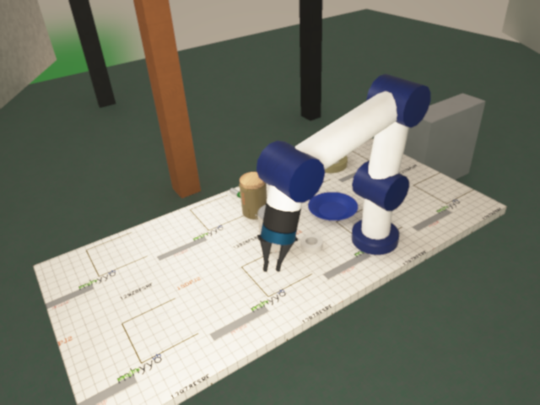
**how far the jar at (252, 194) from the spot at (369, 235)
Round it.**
1ft

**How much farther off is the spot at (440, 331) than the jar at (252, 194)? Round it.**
2ft

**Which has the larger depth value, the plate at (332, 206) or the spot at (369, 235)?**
The plate at (332, 206)

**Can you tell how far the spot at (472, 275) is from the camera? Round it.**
7ft

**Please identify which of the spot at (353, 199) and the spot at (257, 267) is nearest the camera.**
The spot at (257, 267)

